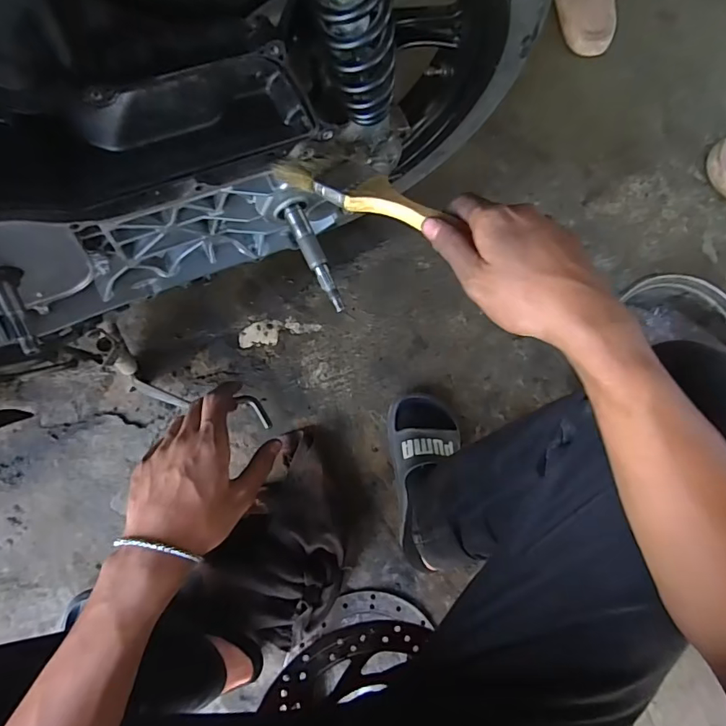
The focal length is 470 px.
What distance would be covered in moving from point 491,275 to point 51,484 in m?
0.678

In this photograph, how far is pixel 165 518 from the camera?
1.101 feet

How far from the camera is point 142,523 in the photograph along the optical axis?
33.8cm

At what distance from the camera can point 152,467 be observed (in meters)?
0.368

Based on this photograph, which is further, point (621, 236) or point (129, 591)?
point (621, 236)

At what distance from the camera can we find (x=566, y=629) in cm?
33.1

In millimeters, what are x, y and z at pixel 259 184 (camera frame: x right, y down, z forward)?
(-91, -159, 430)

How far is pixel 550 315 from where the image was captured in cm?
27.4

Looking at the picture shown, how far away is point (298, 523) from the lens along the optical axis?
2.140 ft

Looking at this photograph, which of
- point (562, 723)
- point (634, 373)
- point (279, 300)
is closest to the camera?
point (634, 373)

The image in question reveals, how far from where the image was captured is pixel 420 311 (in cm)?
75.9

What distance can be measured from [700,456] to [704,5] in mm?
1048

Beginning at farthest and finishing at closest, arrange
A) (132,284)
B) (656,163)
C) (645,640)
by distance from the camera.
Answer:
(656,163)
(132,284)
(645,640)

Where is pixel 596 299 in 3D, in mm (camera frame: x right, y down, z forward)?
(134, -36, 260)

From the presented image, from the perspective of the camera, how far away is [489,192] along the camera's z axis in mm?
775

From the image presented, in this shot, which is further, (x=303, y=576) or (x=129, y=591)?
(x=303, y=576)

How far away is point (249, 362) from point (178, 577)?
0.426 metres

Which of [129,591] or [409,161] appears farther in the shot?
[409,161]

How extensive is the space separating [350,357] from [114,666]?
0.506m

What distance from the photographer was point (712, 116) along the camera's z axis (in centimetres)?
84.1

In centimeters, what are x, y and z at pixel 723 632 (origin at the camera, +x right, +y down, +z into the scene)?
(20.8, 15.5, 25.0)

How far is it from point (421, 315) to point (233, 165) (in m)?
0.438

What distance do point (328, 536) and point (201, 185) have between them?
48.1 cm
